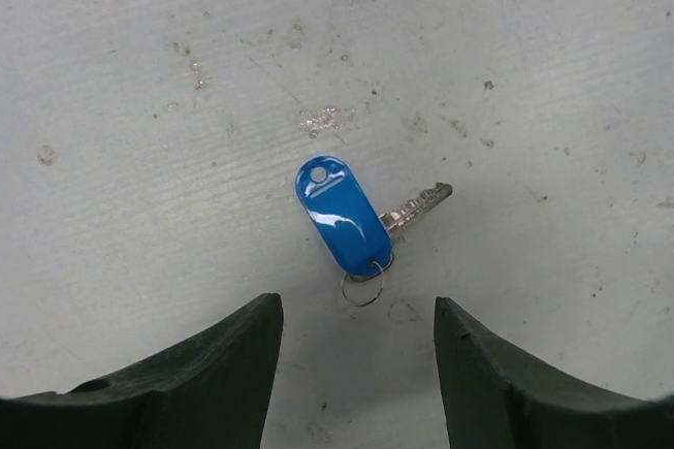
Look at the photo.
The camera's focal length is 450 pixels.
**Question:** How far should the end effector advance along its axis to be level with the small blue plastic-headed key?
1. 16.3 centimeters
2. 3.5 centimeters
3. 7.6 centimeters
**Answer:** 2. 3.5 centimeters

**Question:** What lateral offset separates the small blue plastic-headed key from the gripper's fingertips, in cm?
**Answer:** left: 0.8 centimeters

